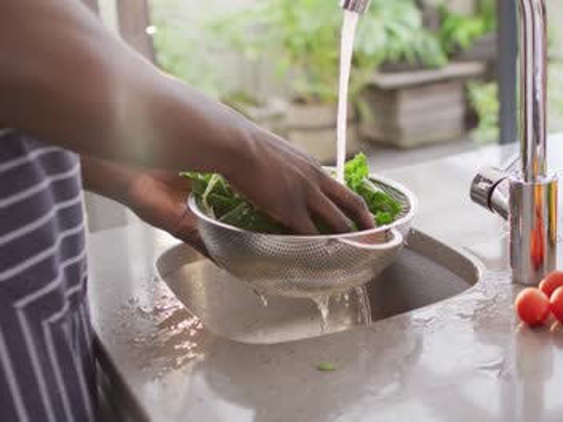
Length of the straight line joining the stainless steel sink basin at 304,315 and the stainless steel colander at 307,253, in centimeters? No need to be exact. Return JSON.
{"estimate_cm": 31}

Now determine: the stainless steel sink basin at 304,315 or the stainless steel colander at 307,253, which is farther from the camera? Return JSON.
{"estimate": "stainless steel sink basin"}

